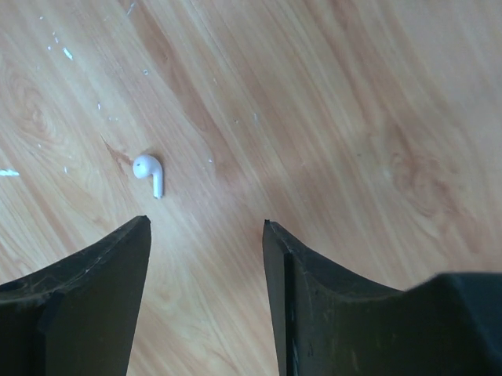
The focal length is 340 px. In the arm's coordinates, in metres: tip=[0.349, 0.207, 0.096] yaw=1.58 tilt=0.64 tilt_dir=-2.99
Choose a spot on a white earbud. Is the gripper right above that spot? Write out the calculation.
White earbud: at (147, 168)
Spot straight below the gripper: (224, 185)
Gap right in the picture ~ -0.050 m
Gap up in the picture ~ 0.012 m
Picture right, in the arm's axes = (cos(yaw), sin(yaw)) = (cos(1.58), sin(1.58)) = (-0.009, 1.000)
Picture up, in the arm's axes = (-sin(yaw), cos(yaw)) = (-1.000, -0.009)
Move = gap right * picture right + gap up * picture up = -0.050 * (-0.009, 1.000) + 0.012 * (-1.000, -0.009) = (-0.012, -0.050) m
Target = tip + move = (0.349, 0.207) + (-0.012, -0.050) = (0.337, 0.157) m
Length of the move = sqrt((-0.012)**2 + (-0.050)**2) = 0.051 m
Lined up (within 0.02 m)? 0.051 >= 0.02, so no
